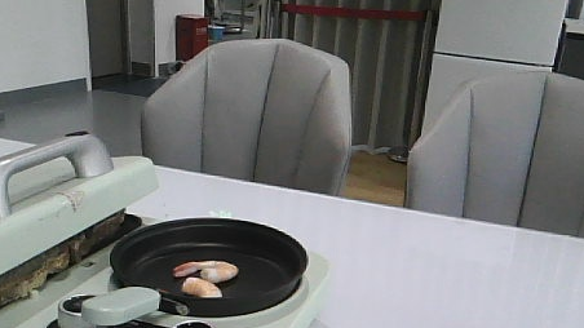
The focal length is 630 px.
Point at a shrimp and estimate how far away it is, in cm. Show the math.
Location: (215, 271)
Edges: (173, 272), (238, 272)
Span in the image = 238 - 173 = 65 px
Actual span ~ 5.5 cm
Distance from the camera = focal length * actual span / span in the image = 630 * 5.5 / 65 = 53.3 cm
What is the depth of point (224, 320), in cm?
47.5
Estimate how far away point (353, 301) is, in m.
0.650
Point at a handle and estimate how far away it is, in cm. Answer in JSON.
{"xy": [85, 153], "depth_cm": 53.4}
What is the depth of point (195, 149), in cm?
144.6
